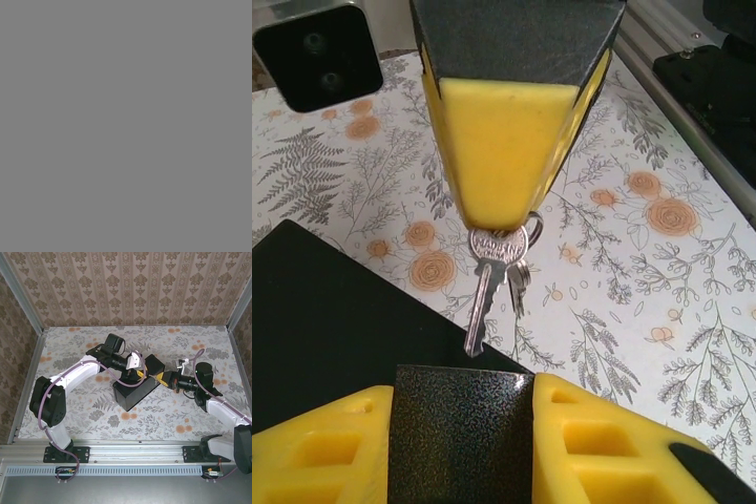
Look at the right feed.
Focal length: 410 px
1. Please tell me the depth of the black speckled padlock at (464, 447) as seen from the camera.
~81 millimeters
2. Does the robot need to move its hand up or down, as its camera sees things, to point at the key at (480, 300)?
Up
3. Distance from the jaw tips to the key at (480, 300) along the approach axis?
~20 millimeters
